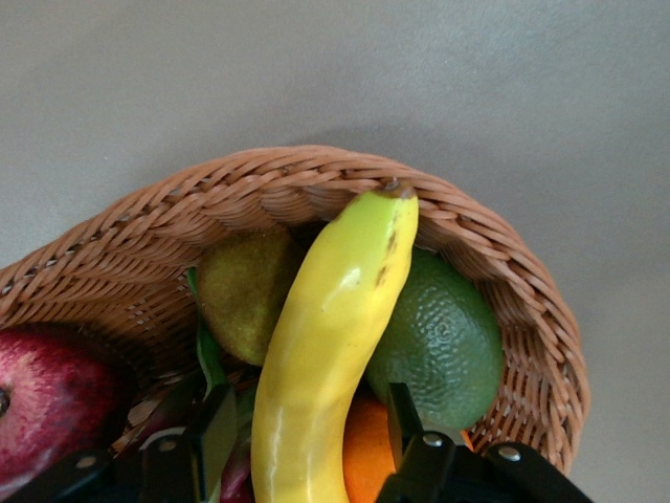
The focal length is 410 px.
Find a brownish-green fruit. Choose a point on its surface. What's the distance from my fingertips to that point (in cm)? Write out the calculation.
Where the fingertips would meet: at (310, 400), depth ≈ 16.4 cm
Brownish-green fruit: at (247, 294), depth ≈ 17.6 cm
Ahead = object depth - fingertip depth = 17.6 - 16.4 = 1.2 cm
Right of the fingertips ≈ -2.8 cm
Down from the fingertips ≈ -4.2 cm
Distance = √(ahead² + right² + down²) = √(1.2² + (-2.8)² + (-4.2)²) = 5.2 cm
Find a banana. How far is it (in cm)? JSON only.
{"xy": [335, 326], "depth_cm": 14.4}
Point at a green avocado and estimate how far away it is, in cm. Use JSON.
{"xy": [440, 335], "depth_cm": 16.1}
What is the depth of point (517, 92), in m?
0.207
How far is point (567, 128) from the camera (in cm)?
21.0
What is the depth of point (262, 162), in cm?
15.2
